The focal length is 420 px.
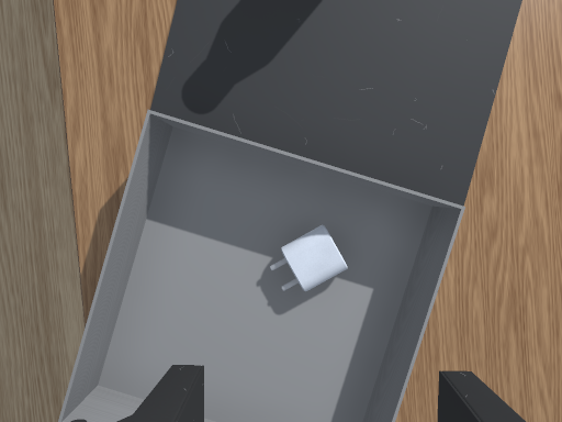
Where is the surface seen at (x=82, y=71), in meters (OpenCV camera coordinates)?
(-0.168, -0.118, 0.360)

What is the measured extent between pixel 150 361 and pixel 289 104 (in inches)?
9.74

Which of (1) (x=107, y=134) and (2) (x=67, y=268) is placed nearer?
(1) (x=107, y=134)

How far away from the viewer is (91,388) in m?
0.352

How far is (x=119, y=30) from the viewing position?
35.8 cm

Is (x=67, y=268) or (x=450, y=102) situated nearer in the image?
(x=450, y=102)

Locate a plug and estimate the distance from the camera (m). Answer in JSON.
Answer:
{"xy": [312, 259], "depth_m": 0.333}

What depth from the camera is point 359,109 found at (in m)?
0.355

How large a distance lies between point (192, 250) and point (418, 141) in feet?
0.692

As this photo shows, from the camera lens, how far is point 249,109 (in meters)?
0.356

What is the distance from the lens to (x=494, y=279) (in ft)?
1.188

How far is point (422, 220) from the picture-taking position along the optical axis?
0.355 m

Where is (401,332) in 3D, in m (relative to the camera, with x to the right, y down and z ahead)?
(0.095, 0.096, 0.337)

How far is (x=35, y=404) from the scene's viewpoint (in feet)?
3.303

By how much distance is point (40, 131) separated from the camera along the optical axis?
0.978 meters

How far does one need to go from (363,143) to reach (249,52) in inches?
4.80

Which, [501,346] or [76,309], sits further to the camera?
[76,309]

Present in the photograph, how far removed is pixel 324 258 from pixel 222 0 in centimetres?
22.8

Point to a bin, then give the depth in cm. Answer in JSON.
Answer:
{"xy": [229, 295], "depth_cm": 36.1}
